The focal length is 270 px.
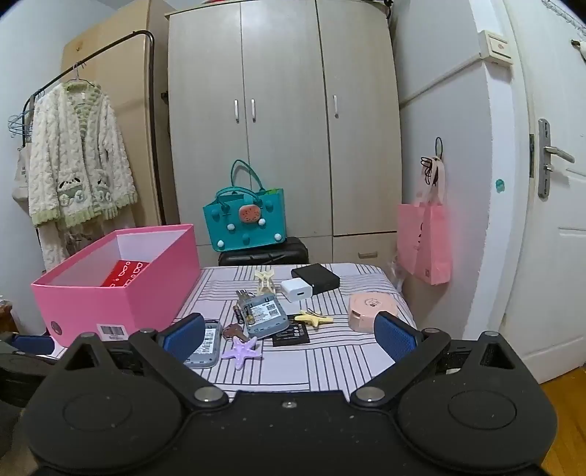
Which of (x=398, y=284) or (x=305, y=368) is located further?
(x=398, y=284)

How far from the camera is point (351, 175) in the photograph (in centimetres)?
119.4

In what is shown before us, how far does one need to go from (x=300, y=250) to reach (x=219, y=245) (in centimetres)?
32.5

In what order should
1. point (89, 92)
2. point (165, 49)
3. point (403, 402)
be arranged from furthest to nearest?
point (165, 49) > point (89, 92) > point (403, 402)

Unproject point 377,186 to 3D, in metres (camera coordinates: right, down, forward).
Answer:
(0.411, -0.306, 1.213)

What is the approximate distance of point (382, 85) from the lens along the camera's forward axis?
3.468 feet

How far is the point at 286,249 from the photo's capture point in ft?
3.576

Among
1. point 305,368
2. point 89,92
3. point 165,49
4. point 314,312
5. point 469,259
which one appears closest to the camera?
point 305,368

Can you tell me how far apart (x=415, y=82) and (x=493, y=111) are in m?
0.570

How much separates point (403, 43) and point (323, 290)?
1.225 metres

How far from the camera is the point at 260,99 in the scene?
106.4 cm

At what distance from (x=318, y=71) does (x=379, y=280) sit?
3.298ft

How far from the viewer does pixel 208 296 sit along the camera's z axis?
48.0 centimetres

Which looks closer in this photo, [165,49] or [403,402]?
[403,402]

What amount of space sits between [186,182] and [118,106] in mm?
608

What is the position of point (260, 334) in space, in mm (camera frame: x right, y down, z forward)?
(-39, 110, 355)

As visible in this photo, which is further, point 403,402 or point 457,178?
point 457,178

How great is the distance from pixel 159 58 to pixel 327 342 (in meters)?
1.543

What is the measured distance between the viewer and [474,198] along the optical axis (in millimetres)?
656

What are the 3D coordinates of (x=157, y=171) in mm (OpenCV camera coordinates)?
(-692, -419, 1279)

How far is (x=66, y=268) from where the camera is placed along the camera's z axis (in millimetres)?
372

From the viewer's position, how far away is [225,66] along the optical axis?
1.001 meters

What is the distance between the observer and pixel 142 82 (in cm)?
104.0
